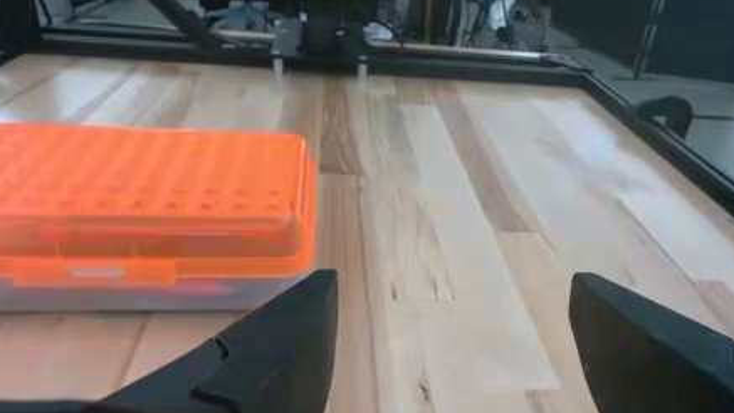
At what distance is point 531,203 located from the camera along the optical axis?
0.435m

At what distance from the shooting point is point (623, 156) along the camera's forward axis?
1.731ft

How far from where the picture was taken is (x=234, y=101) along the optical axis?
0.576 m

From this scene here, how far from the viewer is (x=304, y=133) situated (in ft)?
1.705

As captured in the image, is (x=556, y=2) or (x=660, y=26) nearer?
(x=660, y=26)

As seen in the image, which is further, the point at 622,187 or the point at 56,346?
the point at 622,187

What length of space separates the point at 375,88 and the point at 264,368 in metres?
0.600

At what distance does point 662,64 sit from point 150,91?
3.912m

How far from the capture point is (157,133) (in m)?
0.359

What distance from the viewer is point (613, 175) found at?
489mm

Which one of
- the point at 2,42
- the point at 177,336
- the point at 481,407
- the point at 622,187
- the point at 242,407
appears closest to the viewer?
the point at 242,407

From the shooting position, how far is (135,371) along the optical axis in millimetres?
268

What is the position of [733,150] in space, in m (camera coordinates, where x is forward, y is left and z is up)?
(2.859, -2.018, 0.310)

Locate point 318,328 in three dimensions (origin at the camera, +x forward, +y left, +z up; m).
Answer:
(0.088, 0.008, -0.019)

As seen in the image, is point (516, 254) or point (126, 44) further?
point (126, 44)

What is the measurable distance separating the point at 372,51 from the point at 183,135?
41.6 cm

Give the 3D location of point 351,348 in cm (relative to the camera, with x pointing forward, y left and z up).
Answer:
(29.0, 0.7, -7.5)

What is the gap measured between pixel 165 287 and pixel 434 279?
0.156 meters

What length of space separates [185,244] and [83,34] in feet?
1.832

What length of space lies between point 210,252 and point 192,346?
1.91 inches

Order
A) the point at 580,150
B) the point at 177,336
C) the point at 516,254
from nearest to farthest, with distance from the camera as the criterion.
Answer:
the point at 177,336 < the point at 516,254 < the point at 580,150

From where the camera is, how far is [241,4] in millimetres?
1014

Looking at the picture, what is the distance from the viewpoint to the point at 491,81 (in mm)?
713
